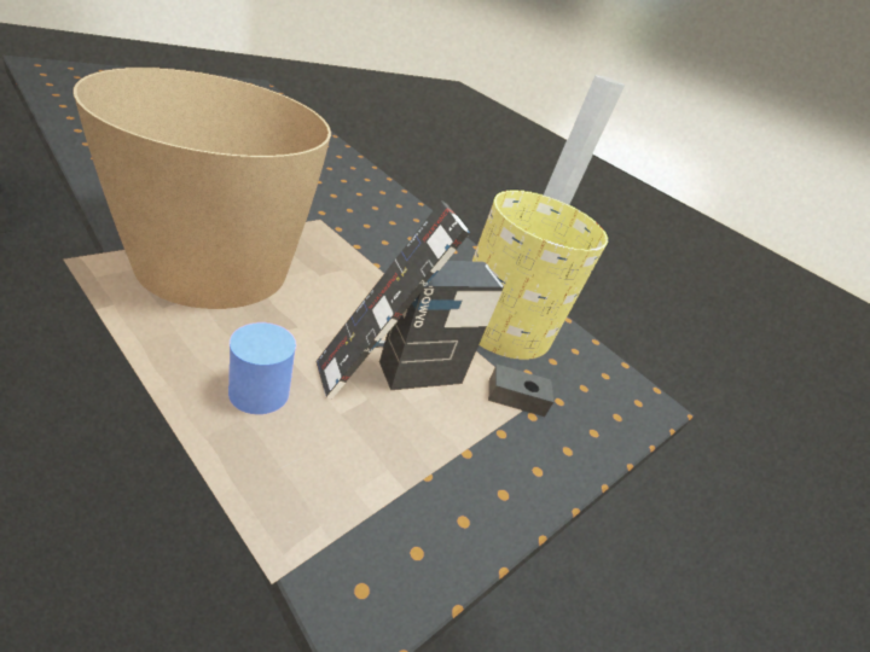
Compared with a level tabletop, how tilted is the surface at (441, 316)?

Around 90°

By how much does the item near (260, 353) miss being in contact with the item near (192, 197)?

Around 8.8 cm

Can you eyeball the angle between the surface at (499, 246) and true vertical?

Around 0°

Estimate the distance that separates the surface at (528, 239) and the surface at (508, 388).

Around 15.7 cm

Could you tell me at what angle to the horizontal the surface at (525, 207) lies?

Around 90°

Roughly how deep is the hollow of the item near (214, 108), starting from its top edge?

Around 18.0 cm

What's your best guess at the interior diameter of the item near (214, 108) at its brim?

Around 21.7 cm

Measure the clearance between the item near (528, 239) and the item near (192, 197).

Around 18.9 cm

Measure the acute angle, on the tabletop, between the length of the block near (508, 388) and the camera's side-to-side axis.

Around 7°

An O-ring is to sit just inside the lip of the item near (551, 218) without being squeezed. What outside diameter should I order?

Around 13.3 cm

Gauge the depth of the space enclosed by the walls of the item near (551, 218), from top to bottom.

Around 15.2 cm

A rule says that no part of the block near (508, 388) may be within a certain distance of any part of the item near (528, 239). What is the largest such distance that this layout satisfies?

Around 5.0 cm

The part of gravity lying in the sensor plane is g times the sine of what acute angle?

Around 54°

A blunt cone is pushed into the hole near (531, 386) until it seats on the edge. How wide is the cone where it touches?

Around 1.8 cm

